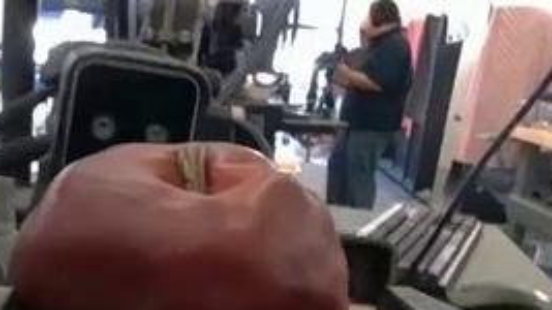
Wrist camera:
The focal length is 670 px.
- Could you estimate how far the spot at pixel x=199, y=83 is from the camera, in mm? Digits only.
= 238
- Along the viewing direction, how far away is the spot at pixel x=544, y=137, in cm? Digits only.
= 274.9
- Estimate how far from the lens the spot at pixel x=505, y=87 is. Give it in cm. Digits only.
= 397.5
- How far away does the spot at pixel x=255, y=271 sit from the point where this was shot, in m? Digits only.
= 0.100
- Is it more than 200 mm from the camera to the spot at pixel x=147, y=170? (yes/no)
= no
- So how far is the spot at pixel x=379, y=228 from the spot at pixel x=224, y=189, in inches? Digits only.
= 38.3
